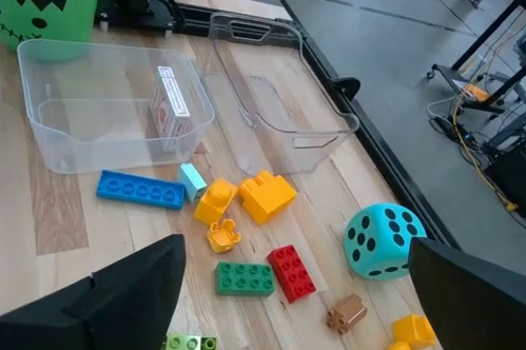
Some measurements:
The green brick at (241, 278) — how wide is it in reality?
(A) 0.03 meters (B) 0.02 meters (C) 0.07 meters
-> A
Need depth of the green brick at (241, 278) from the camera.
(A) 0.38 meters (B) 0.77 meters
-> A
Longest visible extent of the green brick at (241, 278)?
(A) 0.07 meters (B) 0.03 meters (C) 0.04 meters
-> A
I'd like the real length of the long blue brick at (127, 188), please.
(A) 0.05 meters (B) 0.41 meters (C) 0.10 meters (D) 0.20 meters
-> C
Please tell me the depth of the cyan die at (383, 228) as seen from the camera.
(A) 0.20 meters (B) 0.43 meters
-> B
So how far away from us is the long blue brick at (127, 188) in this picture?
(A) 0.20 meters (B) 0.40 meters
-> B
